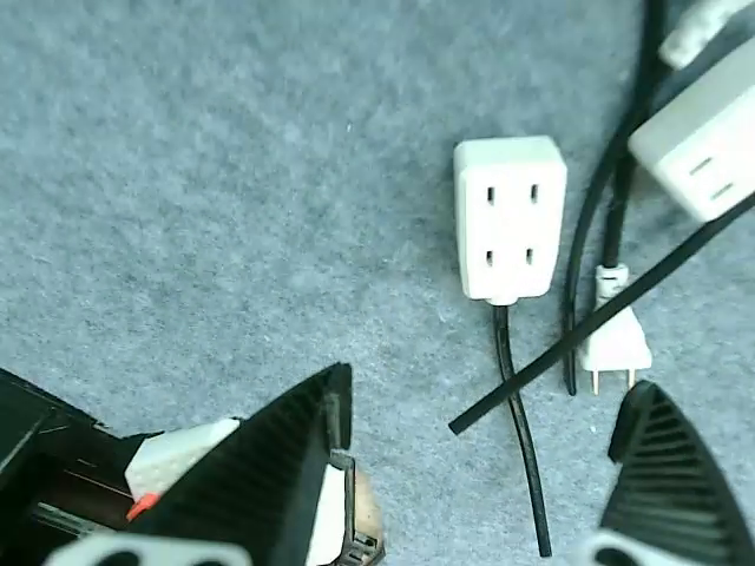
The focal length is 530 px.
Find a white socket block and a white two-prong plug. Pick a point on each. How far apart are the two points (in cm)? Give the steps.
White socket block: at (511, 217), depth ≈ 15.6 cm
White two-prong plug: at (615, 343), depth ≈ 18.8 cm
Offset in the image plane ≈ 5.9 cm
Depth offset = 18.8 - 15.6 = 3.2 cm
Total distance = √(offset in the image plane² + depth offset²) = √(5.9² + 3.2²) = 6.7 cm
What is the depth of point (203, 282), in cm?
20.0
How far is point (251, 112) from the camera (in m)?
0.166
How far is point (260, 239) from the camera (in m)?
0.189
